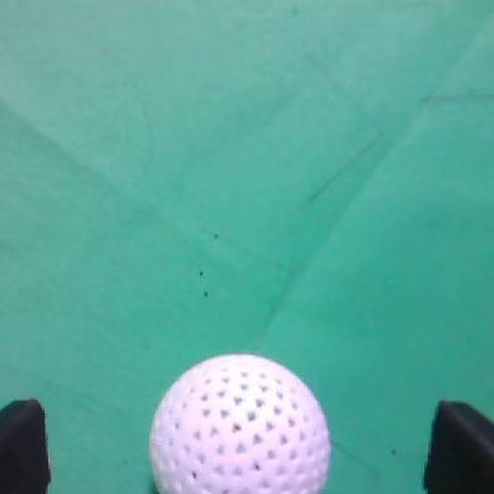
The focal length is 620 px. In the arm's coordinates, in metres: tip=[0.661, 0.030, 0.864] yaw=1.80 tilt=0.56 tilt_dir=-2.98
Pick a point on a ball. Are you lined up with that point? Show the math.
Ball: at (242, 448)
Going straight down, the gripper lands at: (242, 448)
Error right in the picture ≈ 0.000 m
Error up in the picture ≈ 0.000 m
Picture right, in the arm's axes = (cos(yaw), sin(yaw)) = (cos(1.80), sin(1.80)) = (-0.227, 0.974)
Picture up, in the arm's axes = (-sin(yaw), cos(yaw)) = (-0.974, -0.227)
Move = error right × picture right + error up × picture up = 0.000 × (-0.227, 0.974) + 0.000 × (-0.974, -0.227) = (0.000, 0.000) m
Target = tip + move = (0.661, 0.030) + (0.000, 0.000) = (0.661, 0.030) m
Distance to move = √(0.000² + 0.000²) = 0.000 m
Lined up (within 0.02 m)? 0.000 < 0.02, so yes
